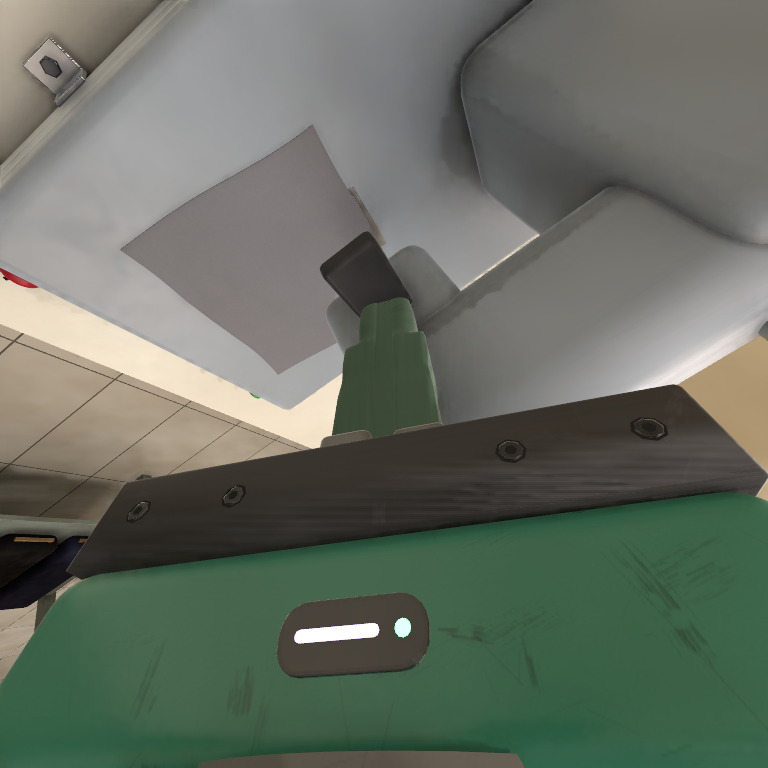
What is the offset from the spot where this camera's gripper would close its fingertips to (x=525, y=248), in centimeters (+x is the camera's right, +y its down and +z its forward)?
(6.6, -4.0, 2.4)

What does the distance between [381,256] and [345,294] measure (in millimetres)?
23

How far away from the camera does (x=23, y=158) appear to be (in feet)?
0.658

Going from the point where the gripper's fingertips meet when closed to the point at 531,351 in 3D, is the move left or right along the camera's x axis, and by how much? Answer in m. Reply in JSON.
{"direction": "right", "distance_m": 0.058}

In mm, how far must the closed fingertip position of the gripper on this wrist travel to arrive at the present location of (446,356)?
32

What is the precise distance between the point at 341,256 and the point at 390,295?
3.3 cm

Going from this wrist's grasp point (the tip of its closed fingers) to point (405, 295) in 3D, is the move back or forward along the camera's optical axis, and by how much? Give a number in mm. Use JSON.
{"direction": "forward", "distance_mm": 30}

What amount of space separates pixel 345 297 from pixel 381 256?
0.081 feet

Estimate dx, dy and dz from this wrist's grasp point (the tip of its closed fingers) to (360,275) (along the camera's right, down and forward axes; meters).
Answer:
(-0.013, -0.022, 0.009)

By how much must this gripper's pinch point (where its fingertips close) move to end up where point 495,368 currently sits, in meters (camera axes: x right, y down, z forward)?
(0.044, 0.019, 0.001)

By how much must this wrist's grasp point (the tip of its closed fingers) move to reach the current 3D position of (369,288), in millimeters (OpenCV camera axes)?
(-9, -18, 17)

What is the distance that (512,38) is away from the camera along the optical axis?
0.210m

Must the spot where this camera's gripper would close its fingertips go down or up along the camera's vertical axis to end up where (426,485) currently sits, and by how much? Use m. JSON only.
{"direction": "down", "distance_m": 0.042}

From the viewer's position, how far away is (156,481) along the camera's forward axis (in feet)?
0.249

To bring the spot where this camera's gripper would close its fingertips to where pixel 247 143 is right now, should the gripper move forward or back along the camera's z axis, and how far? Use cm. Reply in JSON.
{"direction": "forward", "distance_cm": 6.9}

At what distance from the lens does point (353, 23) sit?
7.82 inches

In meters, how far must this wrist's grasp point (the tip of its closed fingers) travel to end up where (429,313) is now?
0.040

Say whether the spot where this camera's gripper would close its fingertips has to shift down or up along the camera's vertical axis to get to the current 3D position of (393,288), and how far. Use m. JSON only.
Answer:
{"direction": "up", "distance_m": 0.020}

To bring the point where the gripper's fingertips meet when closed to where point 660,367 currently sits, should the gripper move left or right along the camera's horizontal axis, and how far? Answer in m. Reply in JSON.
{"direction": "right", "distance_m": 0.106}

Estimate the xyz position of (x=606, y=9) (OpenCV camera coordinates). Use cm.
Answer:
(11.5, -19.4, 18.6)
